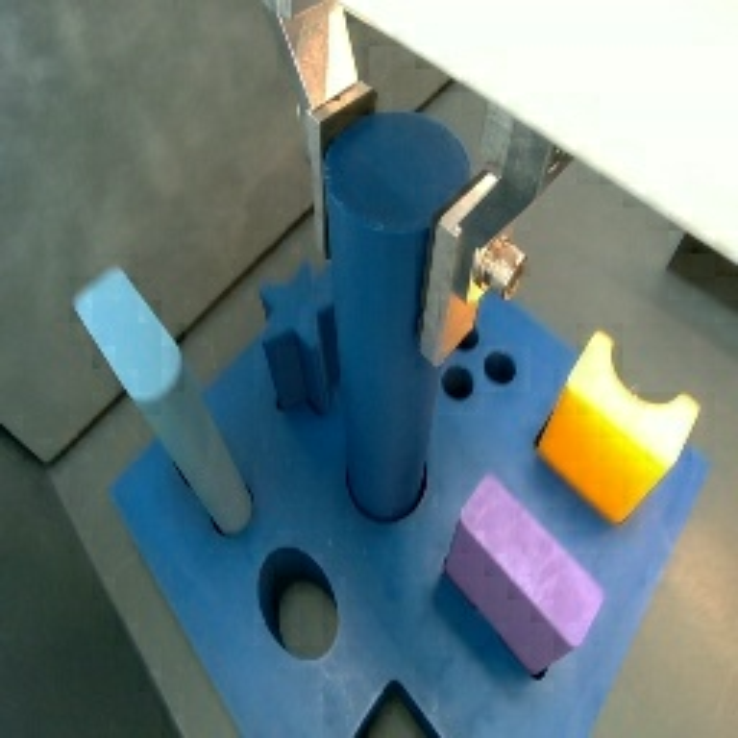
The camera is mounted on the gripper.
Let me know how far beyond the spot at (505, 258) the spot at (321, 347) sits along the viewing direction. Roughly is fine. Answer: Around 4 inches.
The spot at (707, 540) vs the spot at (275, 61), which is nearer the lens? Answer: The spot at (707, 540).
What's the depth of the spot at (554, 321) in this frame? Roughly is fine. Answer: Around 13 inches.
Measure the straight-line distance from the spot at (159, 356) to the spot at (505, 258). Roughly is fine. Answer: Around 5 inches.
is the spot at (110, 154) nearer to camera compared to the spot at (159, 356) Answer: No.
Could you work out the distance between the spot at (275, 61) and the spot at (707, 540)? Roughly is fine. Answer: Around 16 inches.
